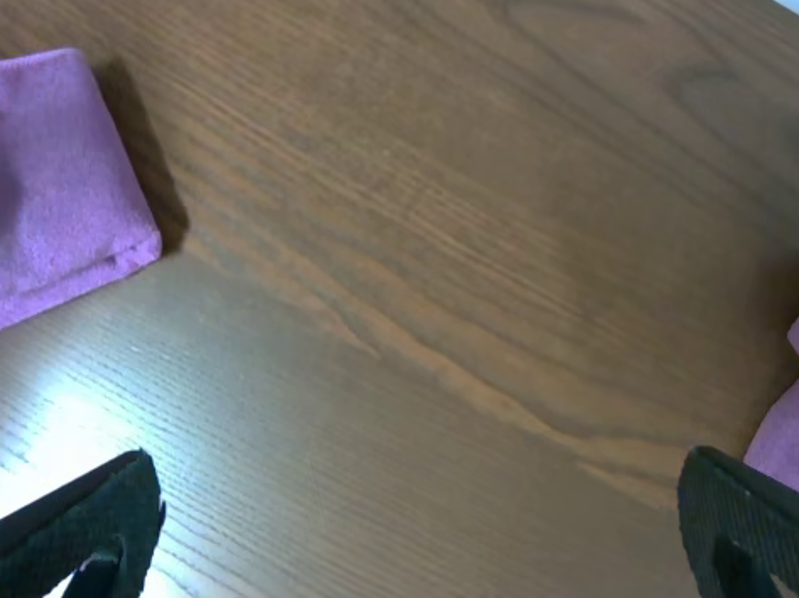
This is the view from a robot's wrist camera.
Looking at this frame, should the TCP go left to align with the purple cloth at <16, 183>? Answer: yep
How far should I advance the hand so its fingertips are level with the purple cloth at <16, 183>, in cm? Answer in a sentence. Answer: Measured along the approach axis, the fingertips are short of the purple cloth at <16, 183> by 21.7 centimeters.
